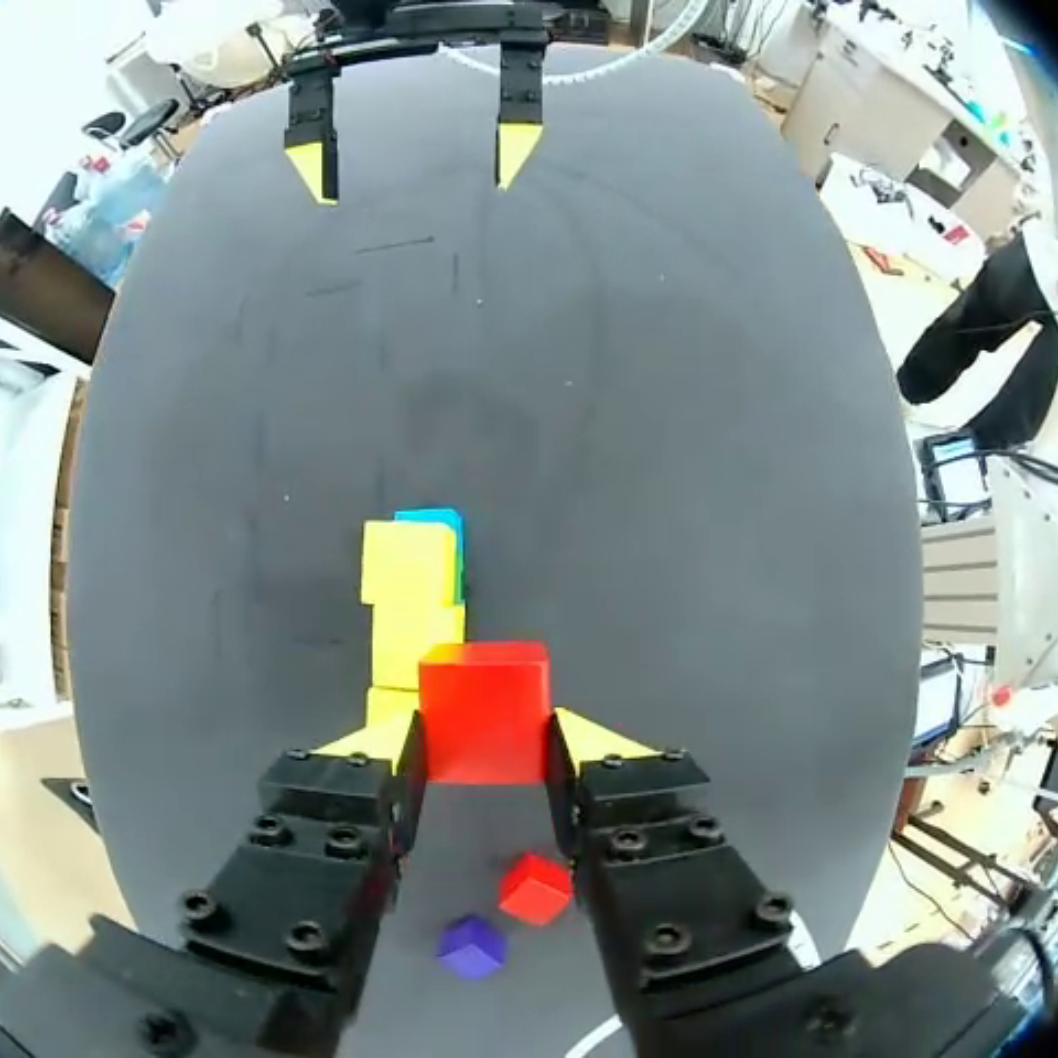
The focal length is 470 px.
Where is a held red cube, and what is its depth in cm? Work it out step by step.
Location: (483, 710)
Edges: (419, 713), (552, 713)
Size in the image = 552 − 419 = 133 px
Actual size ≈ 3.1 cm
Depth = focal length × actual size / size in the image = 470 × 3.1 / 133 = 11.0 cm
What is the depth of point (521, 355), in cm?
26.4
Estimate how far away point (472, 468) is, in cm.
25.9
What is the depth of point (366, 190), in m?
0.288
